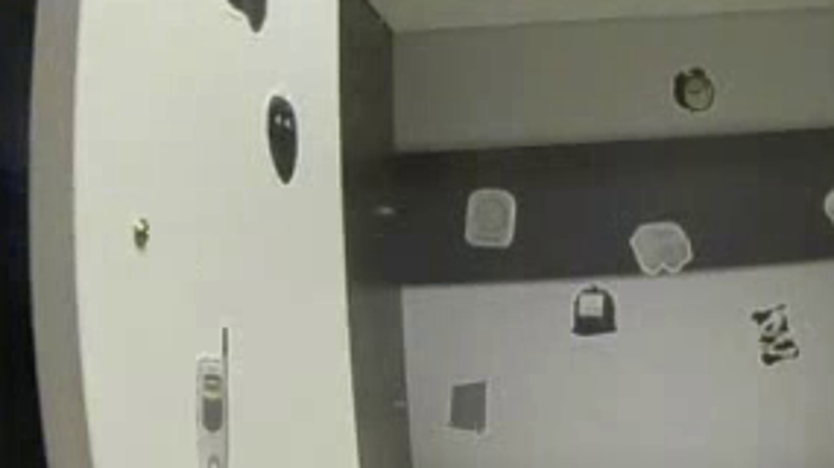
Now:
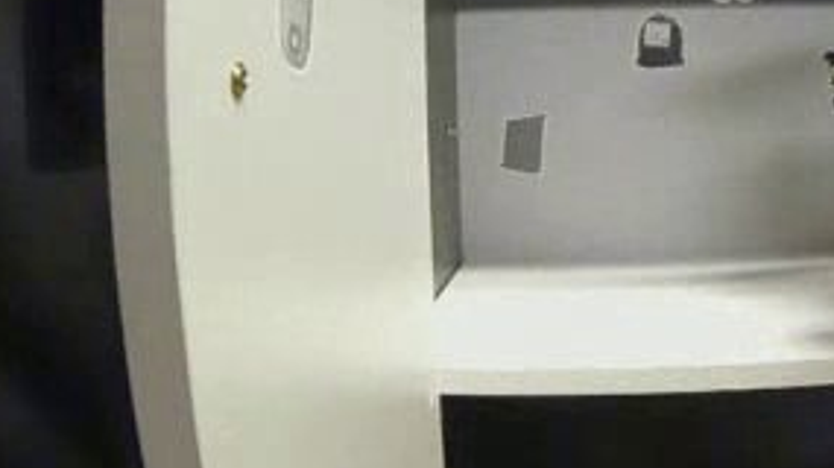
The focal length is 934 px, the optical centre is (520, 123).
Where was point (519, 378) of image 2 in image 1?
out of view
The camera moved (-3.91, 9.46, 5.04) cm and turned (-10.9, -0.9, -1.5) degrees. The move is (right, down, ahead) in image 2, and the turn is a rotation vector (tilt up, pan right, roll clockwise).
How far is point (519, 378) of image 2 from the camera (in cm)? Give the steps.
Match in image 1: out of view, so can't triangulate
Depth by eye ≈ 42.5 cm
